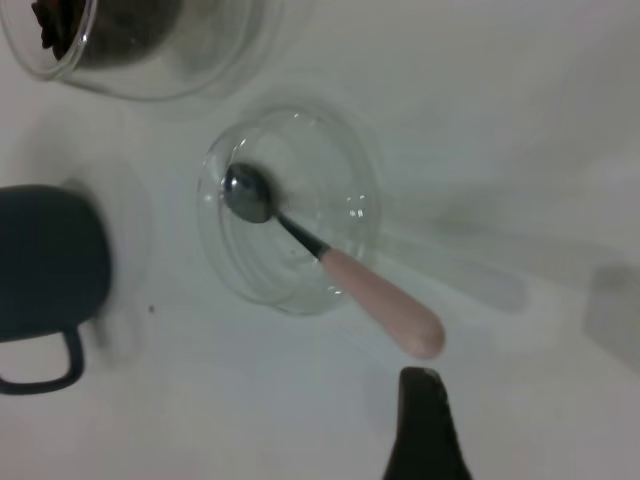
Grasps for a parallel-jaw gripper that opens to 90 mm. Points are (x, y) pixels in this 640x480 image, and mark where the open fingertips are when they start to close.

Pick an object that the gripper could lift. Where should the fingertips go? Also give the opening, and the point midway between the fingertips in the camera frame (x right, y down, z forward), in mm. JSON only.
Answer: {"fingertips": [[395, 349], [412, 226]], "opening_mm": 44, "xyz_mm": [30, 15, 205]}

